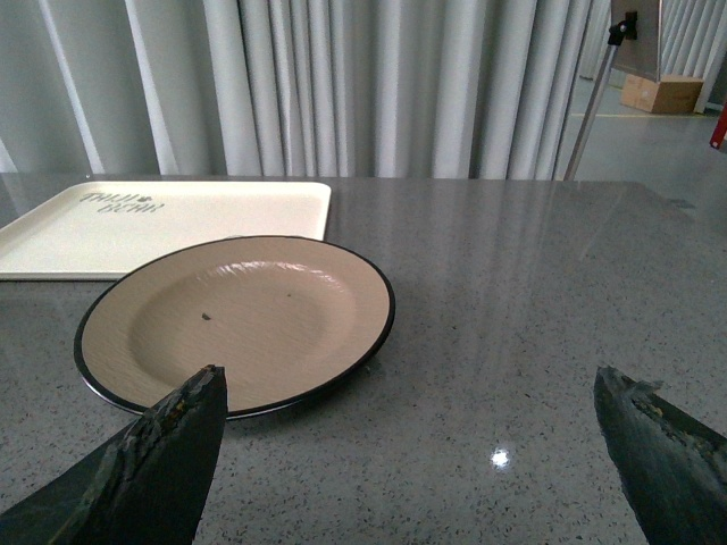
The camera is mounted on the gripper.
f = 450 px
the point at (523,178) z-depth	74.5 cm
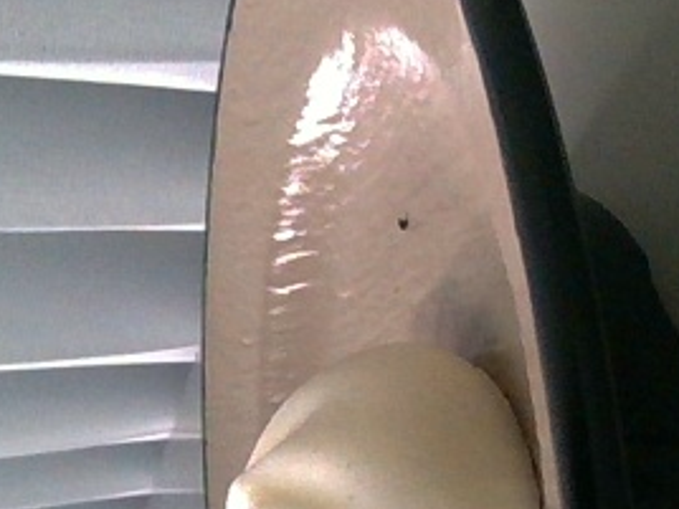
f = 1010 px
the point at (272,262) z-depth	23.6 cm
